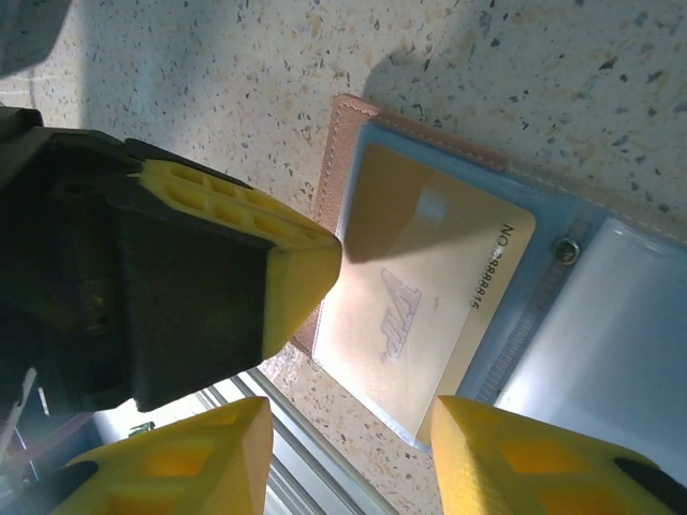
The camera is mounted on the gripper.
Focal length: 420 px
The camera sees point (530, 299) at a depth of 4 in.
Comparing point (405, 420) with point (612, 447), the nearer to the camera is point (612, 447).
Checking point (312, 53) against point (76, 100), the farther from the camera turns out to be point (76, 100).
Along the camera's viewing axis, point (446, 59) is 4 in out.
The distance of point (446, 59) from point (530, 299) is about 3 in.
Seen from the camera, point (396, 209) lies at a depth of 5 in.
